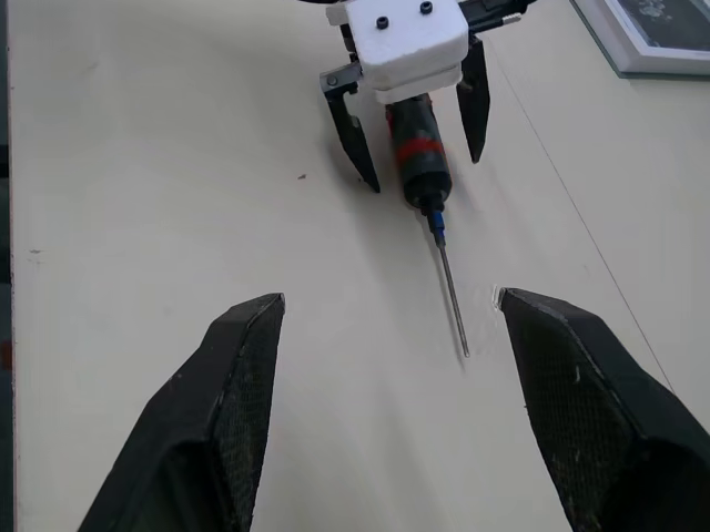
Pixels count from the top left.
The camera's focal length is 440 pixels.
Which of the two, the spot at pixel (489, 171) or the spot at pixel (577, 48), is further from the camera?
Options: the spot at pixel (577, 48) | the spot at pixel (489, 171)
the spot at pixel (577, 48)
What is the distance between the spot at pixel (560, 277) and the electric screwdriver seen at (418, 160), measured point to point?
Options: 55 millimetres | 212 millimetres | 87 millimetres | 136 millimetres
136 millimetres
Tell me how much more distant the spot at pixel (453, 165) is than the electric screwdriver seen at (418, 160).
Options: 26 millimetres | 43 millimetres
43 millimetres
Is the spot at pixel (560, 277) farther from the camera than the spot at pixel (245, 428), or is it the other way around?
Options: the spot at pixel (245, 428) | the spot at pixel (560, 277)
the spot at pixel (560, 277)
distance from camera to the spot at pixel (567, 343)?
Options: 72 millimetres | 149 millimetres
72 millimetres
what is distance between the spot at pixel (577, 48) and the spot at pixel (453, 165)
Options: 89 millimetres | 261 millimetres | 153 millimetres
261 millimetres
